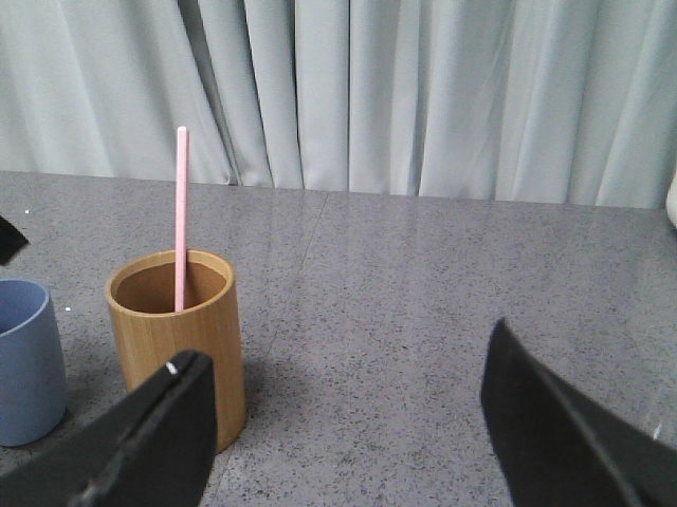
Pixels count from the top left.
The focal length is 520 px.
> Roughly how far is point (115, 266) from point (586, 407) in the actual scene, in cm? A rough figure will do.
60
> how far is it point (602, 49) to point (295, 448)
I need it in cm. A rough figure will do.
63
> What distance is point (327, 151) from the camera at, in cm? A rough figure will do.
78
> Does point (115, 266) appear deeper in the image than point (462, 221)? (Y/N)
N.
> What's the range from the camera to point (586, 407), in cm? A rough figure will do.
8
> Estimate the camera's range to point (295, 448). I need it in cm. A rough figure will do.
38
> Judging by depth only, is point (146, 296) nearer to the viewer than point (602, 49)? (Y/N)
Y.
> Find the distance between point (462, 221) and point (146, 296). I need it in cm. A rough figure will do.
47
